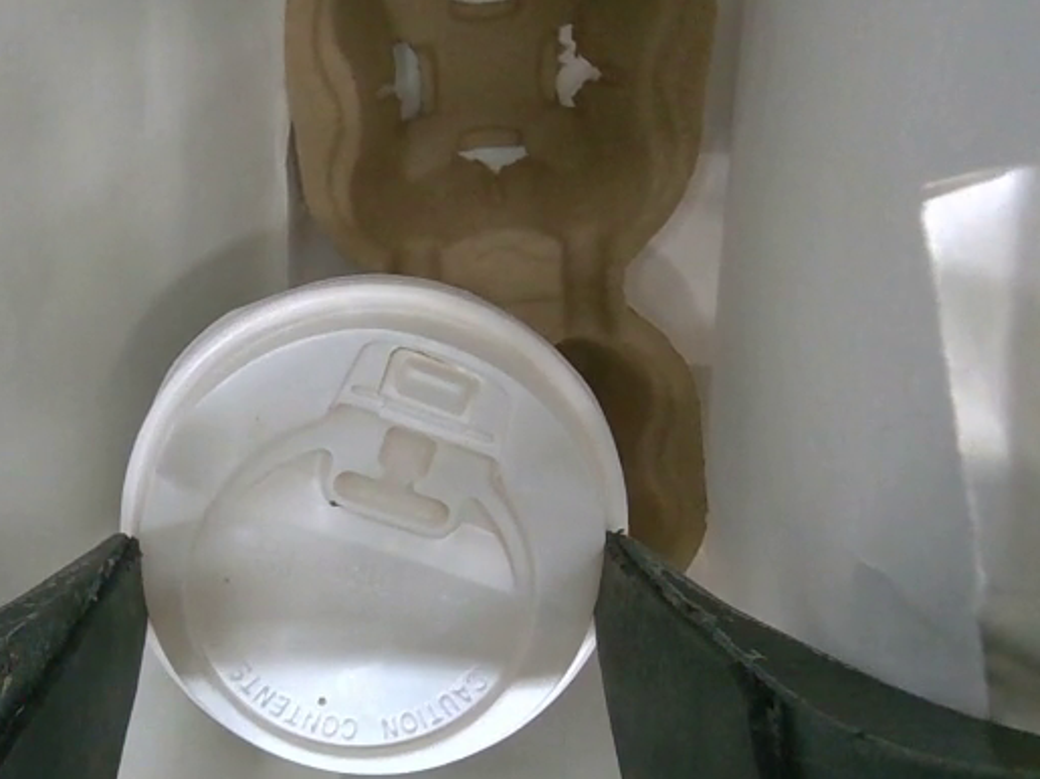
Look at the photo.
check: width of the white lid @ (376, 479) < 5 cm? No
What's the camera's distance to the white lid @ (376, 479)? 13.8 cm or so.
